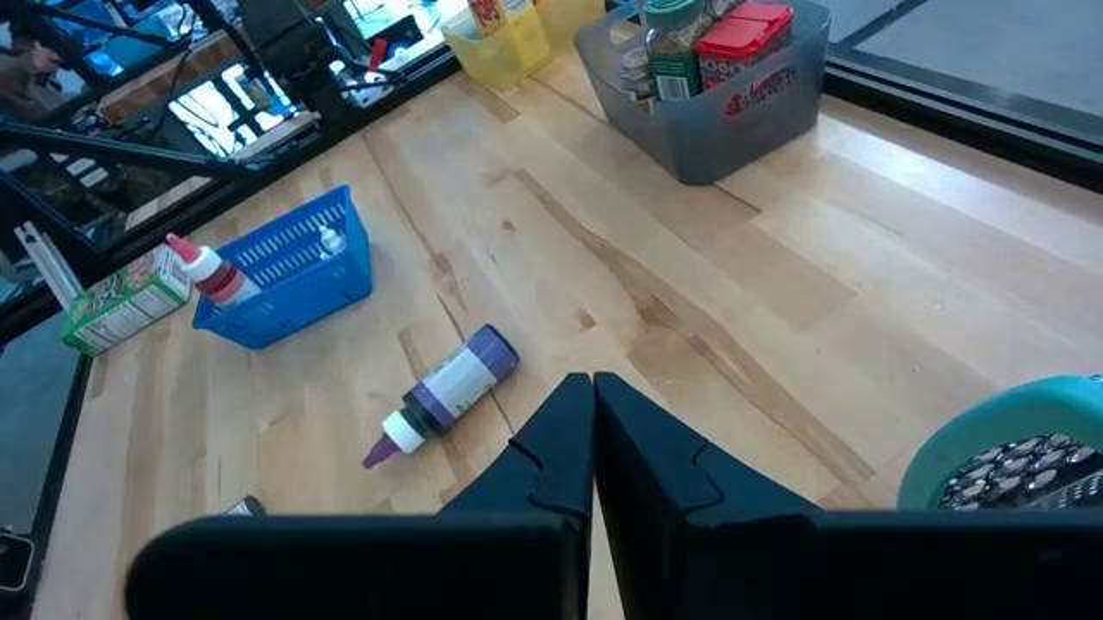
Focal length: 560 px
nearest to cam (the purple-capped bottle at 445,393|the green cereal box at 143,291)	The purple-capped bottle.
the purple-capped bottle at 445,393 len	4.7 inches.
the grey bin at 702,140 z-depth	15.9 inches.
